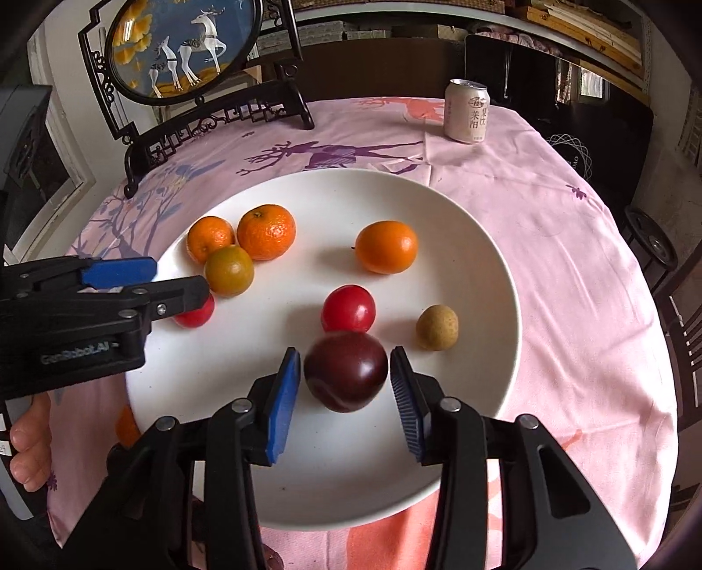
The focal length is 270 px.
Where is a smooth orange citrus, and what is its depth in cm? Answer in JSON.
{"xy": [386, 247], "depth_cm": 16.2}
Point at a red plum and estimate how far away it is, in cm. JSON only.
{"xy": [349, 309], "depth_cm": 14.2}
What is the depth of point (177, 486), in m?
0.043
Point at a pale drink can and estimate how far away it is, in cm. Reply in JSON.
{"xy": [466, 111], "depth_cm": 28.0}
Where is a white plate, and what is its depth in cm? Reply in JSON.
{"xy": [483, 272], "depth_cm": 15.1}
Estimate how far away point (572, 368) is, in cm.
12.3
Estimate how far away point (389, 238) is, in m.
0.162
